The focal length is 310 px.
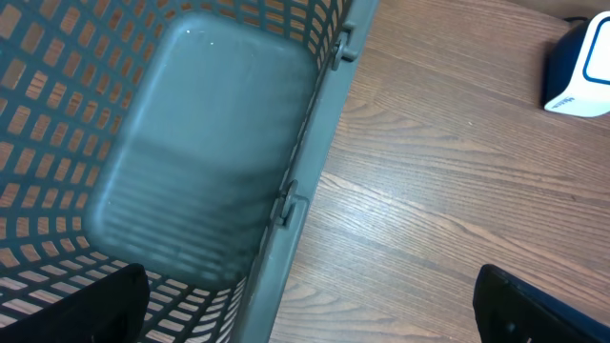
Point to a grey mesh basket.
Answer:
(191, 191)

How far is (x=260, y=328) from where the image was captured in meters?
0.16

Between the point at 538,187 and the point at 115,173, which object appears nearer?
the point at 115,173

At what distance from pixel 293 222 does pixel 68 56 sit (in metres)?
0.31

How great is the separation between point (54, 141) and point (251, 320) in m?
0.31

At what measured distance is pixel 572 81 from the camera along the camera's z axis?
424mm

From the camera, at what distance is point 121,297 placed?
7.8cm

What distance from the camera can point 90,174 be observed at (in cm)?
38.6

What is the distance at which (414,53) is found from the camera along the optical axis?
1.588 feet

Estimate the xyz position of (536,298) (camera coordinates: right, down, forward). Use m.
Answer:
(0.053, 0.029, 0.070)

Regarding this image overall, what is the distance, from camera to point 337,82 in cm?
18.3

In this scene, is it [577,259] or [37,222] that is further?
[577,259]

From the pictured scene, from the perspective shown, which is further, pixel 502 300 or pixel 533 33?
pixel 533 33

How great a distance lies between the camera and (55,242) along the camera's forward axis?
13.47 inches

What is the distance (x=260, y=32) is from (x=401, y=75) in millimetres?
222

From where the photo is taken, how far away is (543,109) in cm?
48.0

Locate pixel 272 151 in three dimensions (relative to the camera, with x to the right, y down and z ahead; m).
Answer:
(-0.048, -0.030, 0.429)

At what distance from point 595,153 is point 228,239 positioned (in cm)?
56.7
